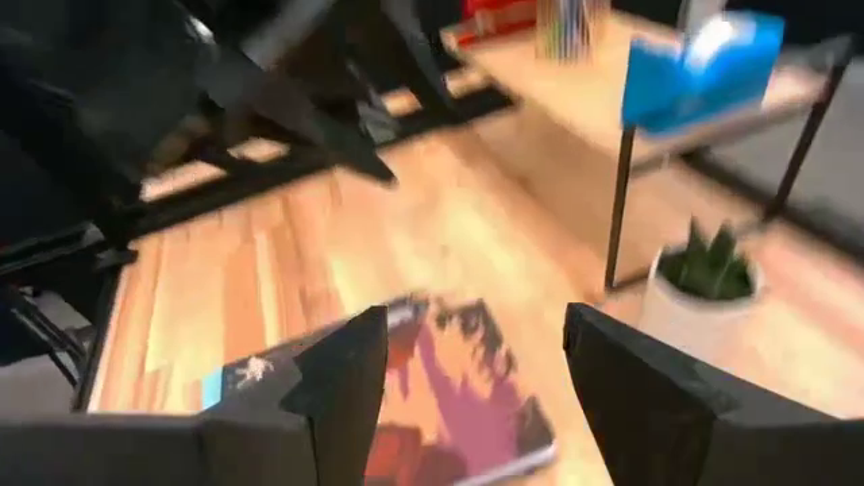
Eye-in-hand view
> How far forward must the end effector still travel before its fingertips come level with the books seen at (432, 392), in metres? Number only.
0.196
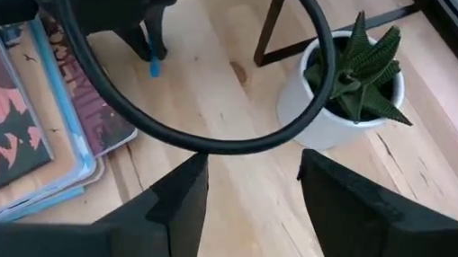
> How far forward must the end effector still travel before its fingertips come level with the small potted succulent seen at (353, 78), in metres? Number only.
0.084
